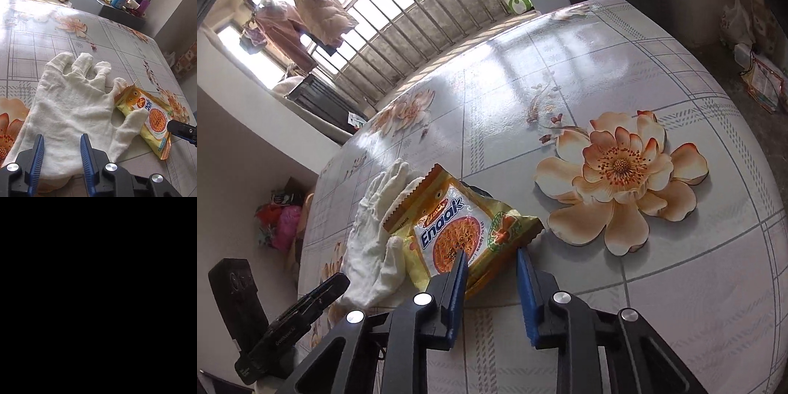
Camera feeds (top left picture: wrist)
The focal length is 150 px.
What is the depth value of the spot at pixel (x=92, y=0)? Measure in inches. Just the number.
33.9
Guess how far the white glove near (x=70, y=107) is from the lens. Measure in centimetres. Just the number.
15.6
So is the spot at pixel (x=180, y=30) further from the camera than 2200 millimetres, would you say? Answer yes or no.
No
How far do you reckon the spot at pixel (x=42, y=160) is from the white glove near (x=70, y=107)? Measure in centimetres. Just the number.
6.4
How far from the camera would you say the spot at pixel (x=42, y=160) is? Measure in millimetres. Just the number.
106
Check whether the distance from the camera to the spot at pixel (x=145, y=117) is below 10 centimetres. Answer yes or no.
No
